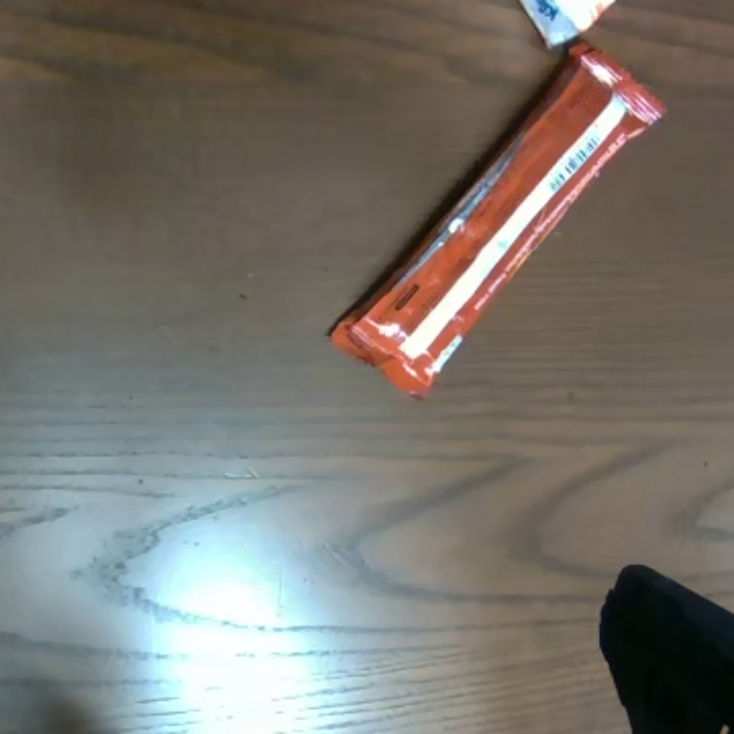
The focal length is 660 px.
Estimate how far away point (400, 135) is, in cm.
30.2
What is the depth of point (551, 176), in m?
0.296
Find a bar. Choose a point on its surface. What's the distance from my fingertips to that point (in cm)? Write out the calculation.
Where the fingertips would meet: at (276, 603), depth ≈ 9.5 cm
Bar: at (498, 221), depth ≈ 29.5 cm
Ahead = object depth - fingertip depth = 29.5 - 9.5 = 20.0 cm
Right of the fingertips ≈ 9.7 cm
Down from the fingertips ≈ -10.0 cm
Total distance = √(ahead² + right² + down²) = √(20.0² + 9.7² + (-10.0)²) = 24.4 cm
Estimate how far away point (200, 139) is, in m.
0.284
